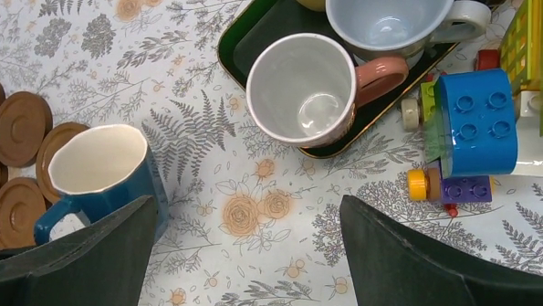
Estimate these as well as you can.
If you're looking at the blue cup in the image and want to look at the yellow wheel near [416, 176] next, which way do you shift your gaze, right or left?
right
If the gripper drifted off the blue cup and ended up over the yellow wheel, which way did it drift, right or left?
right
